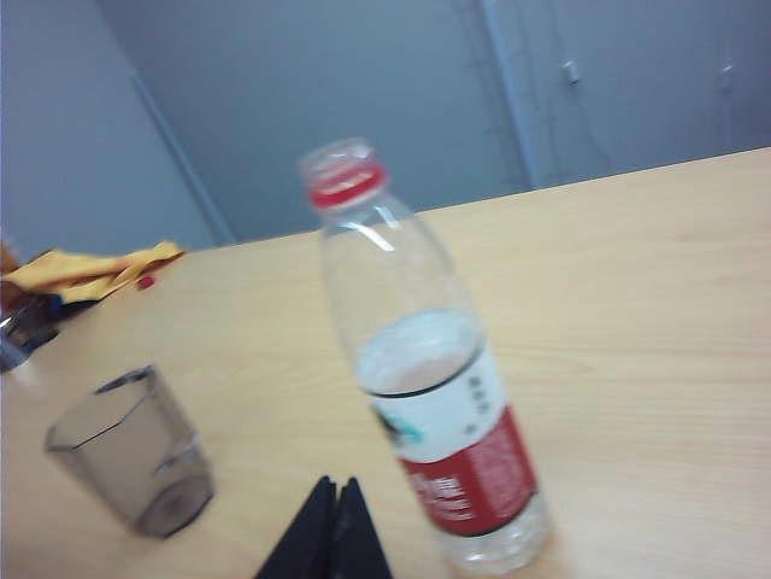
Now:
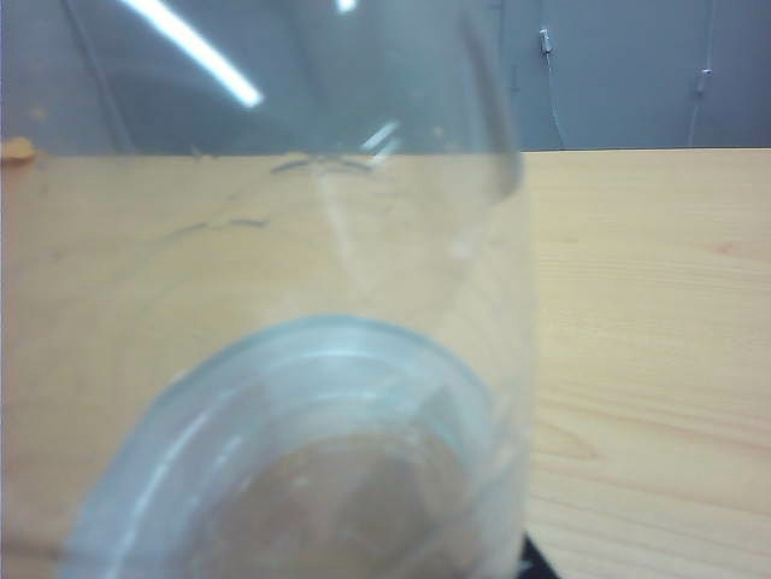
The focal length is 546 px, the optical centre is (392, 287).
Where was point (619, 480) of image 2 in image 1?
[602, 379]
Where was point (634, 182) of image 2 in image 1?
[628, 199]
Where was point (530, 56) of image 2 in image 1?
[560, 88]
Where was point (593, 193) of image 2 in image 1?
[598, 212]
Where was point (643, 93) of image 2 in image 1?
[673, 99]
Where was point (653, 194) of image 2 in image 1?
[641, 206]
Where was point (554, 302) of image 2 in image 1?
[569, 292]
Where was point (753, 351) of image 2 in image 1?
[691, 299]
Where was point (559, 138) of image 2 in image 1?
[601, 153]
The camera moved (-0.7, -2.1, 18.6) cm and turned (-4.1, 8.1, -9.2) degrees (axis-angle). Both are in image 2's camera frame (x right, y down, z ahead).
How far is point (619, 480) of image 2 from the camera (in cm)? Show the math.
In image 1: (602, 379)
Lens distortion: small
Corrected for the turn = (602, 379) rotated by (4.1, -8.1, 9.2) degrees = (503, 361)
Disparity in y = 361 - 480 = -119 px
Pixels from centre = 361 - 287 = 74 px
Depth = (focal length * move down - pixels from centre * move ahead) / disparity = (546 * (-2.1) - 74 * 18.6) / (-119) = (-1146.6 - 1376.4) / (-119) = -2523 / (-119) = 21.2 cm
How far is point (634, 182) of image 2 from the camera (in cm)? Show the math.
In image 1: (628, 199)
Lens distortion: small
Corrected for the turn = (628, 199) rotated by (4.1, -8.1, 9.2) degrees = (557, 196)
Disparity in x = 557 - 634 = -77 px
Pixels from centre = 557 - 392 = 165 px
Depth = (focal length * move right - pixels from centre * move ahead) / disparity = (546 * (-0.7) - 165 * 18.6) / (-77) = (-382.2 - 3069) / (-77) = -3451.2 / (-77) = 44.8 cm
